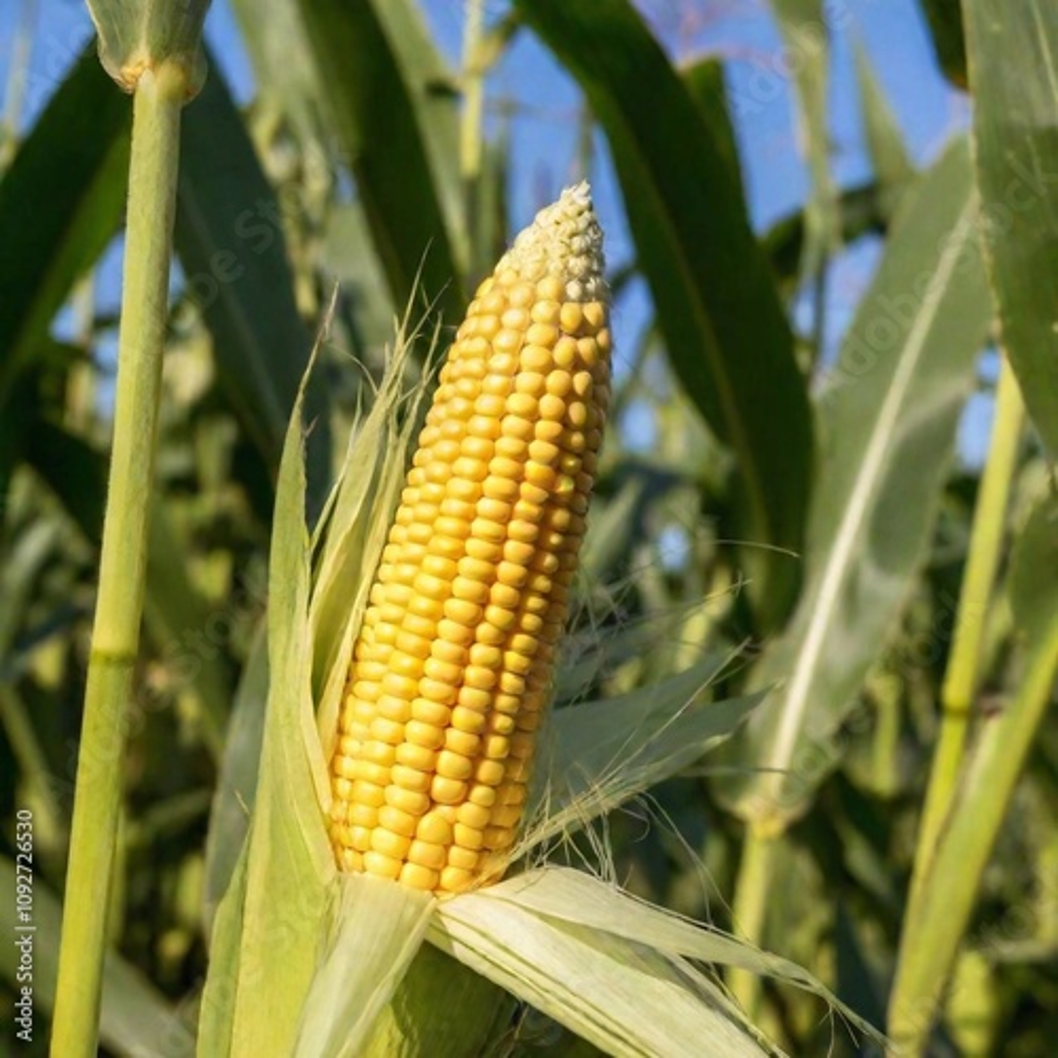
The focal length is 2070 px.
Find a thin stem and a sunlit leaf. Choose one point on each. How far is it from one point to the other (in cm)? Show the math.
Thin stem: pixel (972, 616), depth ~ 67.5 cm
Sunlit leaf: pixel (870, 489), depth ~ 74.2 cm
Offset across the image ~ 4.8 cm
Depth offset = 74.2 - 67.5 = 6.7 cm
Distance = sqrt(offset across the image**2 + depth offset**2) = sqrt(4.8**2 + 6.7**2) = 8.2 cm
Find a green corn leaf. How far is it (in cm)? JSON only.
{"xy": [278, 822], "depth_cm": 47.2}
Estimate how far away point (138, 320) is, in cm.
43.8
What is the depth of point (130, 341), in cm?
43.9
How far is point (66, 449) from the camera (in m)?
0.78
